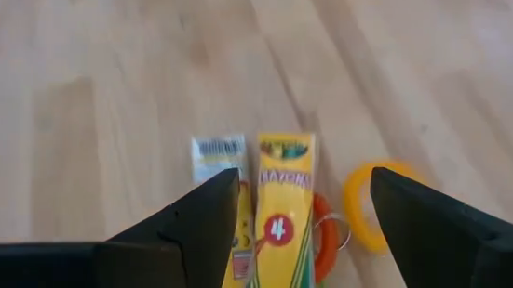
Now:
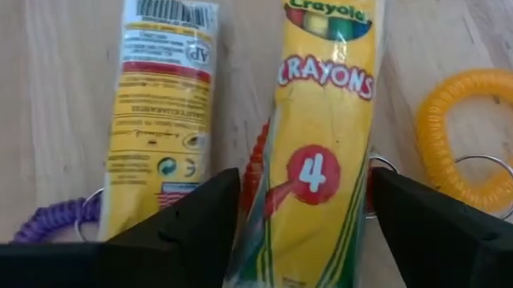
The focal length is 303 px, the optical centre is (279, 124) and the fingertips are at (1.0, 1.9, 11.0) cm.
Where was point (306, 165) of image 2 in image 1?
[274, 225]
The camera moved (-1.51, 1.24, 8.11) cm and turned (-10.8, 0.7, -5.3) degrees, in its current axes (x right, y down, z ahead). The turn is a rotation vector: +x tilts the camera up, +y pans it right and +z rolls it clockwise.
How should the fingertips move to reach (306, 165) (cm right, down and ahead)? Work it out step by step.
Same point in image 1: (274, 225)
Lens distortion: small
Without the rotation = (274, 225) rotated by (10.8, -0.7, 5.3) degrees = (264, 164)
Shift in x = 264 - 306 = -42 px
Pixels from centre = 264 - 279 = -15 px
Depth = (focal length * move right - pixels from centre * move ahead) / shift = (303 * (-1.51) - (-15) * 8.11) / (-42) = (-457.53 - (-121.65)) / (-42) = -335.88 / (-42) = 8.0 cm
Right of the camera = (x - centre x) * depth / focal length = (306 - 279) * 8.0 / 303 = 0.7 cm
Down from the camera = (y - centre y) * depth / focal length = (165 - 124) * 8.0 / 303 = 1.1 cm
From the fingertips = (right, down, depth) - fingertips = (0.7, 1.1, 8.0) - (1.0, 1.9, 11.0) = (-0.3, -0.8, -3.0) cm
Is that point where the fingertips would close? maybe
